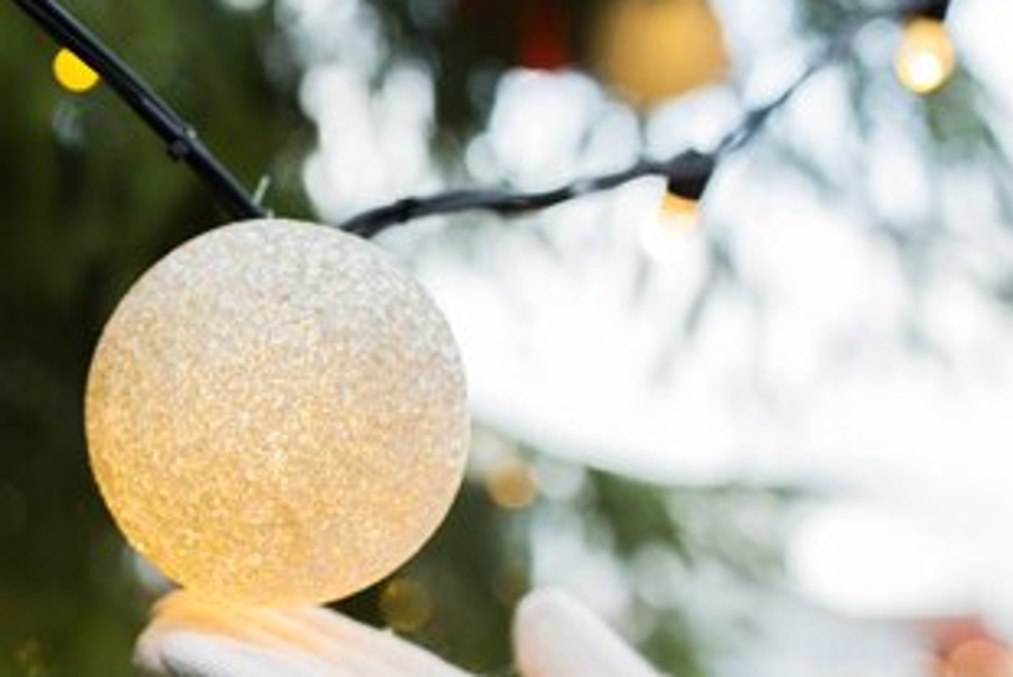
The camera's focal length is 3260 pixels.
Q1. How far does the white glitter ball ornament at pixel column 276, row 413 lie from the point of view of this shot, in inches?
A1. 31.7 inches.

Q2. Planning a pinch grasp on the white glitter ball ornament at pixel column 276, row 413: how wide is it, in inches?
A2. 3.8 inches.

